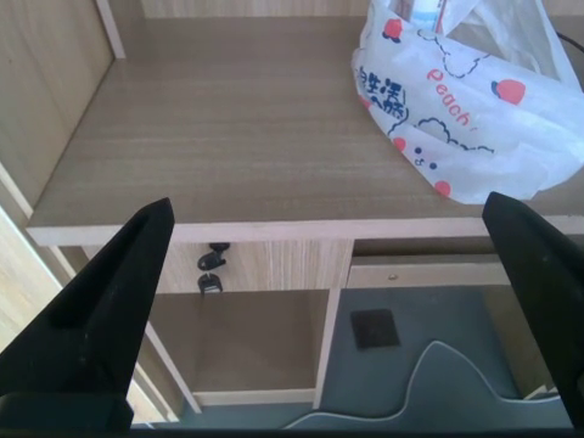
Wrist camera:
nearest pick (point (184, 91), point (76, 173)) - Point (76, 173)
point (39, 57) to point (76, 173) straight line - 11.9 centimeters
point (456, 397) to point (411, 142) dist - 80.6 centimeters
